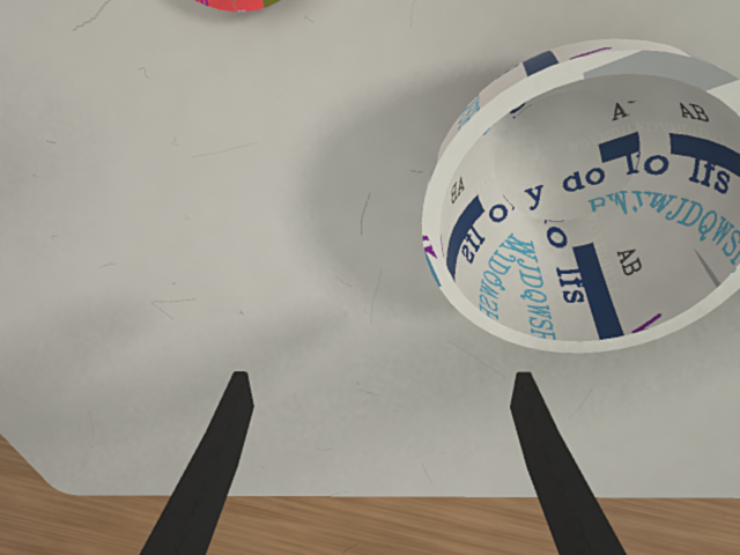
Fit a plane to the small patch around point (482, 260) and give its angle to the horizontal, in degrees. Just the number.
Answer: 72
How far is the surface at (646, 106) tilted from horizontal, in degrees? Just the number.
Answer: 50
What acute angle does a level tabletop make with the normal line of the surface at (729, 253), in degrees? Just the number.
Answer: 2
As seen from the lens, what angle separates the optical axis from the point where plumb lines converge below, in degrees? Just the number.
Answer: 37
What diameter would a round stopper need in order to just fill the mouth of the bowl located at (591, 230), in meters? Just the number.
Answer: 0.078
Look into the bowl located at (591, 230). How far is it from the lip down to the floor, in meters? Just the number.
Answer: 0.044
